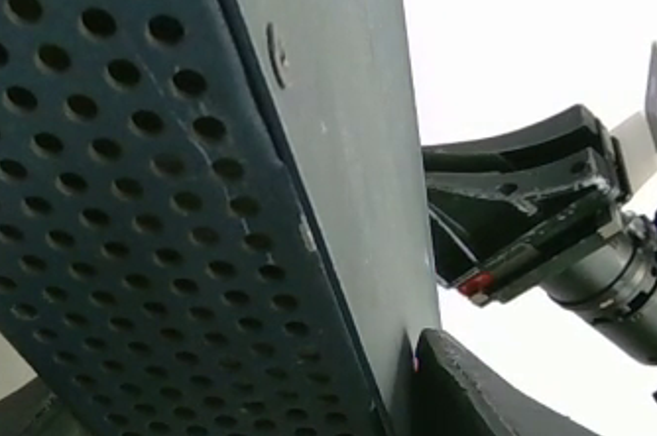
Tell me the gap between the fingertips and the switch located at column 20, row 71.
About 3.7 in

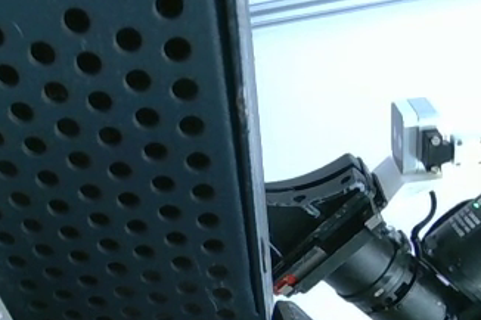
Tell me the gap between the fingertips and the switch located at column 101, row 210.
About 2.9 in

